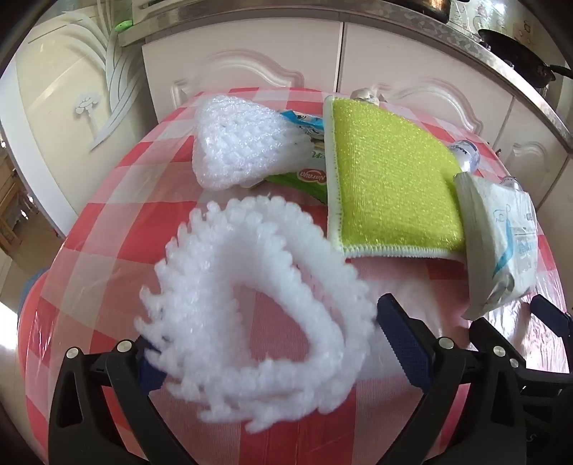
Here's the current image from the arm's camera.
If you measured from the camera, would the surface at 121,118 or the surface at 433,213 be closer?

the surface at 433,213

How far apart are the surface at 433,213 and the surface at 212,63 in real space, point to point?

approx. 434 millimetres

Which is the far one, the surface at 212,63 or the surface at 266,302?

the surface at 212,63

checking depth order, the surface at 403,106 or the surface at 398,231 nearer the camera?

the surface at 398,231

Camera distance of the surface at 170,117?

approx. 270 millimetres

